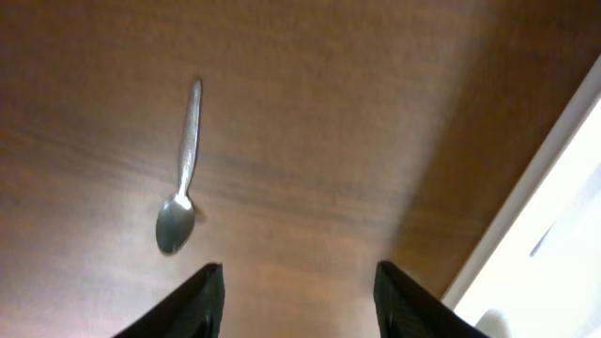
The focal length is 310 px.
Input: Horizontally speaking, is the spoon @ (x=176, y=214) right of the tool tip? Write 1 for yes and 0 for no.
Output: 0
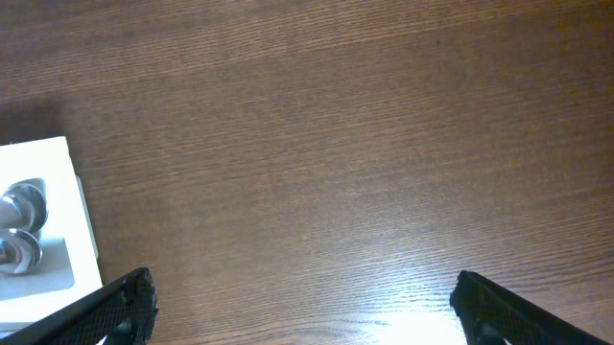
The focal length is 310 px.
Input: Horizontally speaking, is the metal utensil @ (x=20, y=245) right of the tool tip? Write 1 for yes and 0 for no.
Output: 0
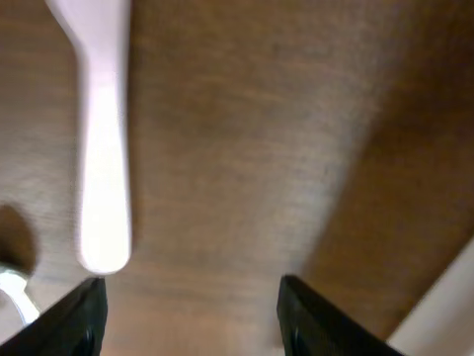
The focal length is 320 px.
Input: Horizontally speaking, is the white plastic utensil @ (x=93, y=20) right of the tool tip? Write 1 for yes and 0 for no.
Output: 0
